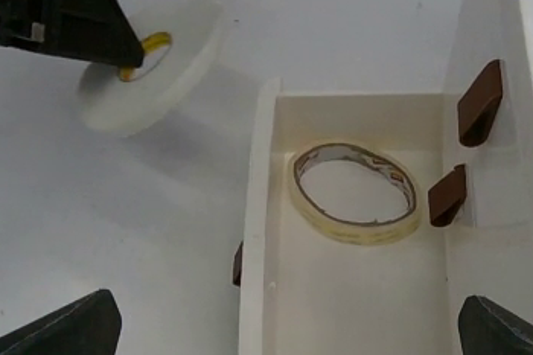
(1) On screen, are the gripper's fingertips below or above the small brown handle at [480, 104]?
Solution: Below.
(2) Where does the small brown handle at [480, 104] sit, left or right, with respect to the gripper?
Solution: Right.
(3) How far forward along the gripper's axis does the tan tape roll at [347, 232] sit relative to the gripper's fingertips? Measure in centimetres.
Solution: Roughly 20.6 cm.
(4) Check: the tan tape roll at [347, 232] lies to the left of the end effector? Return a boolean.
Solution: False
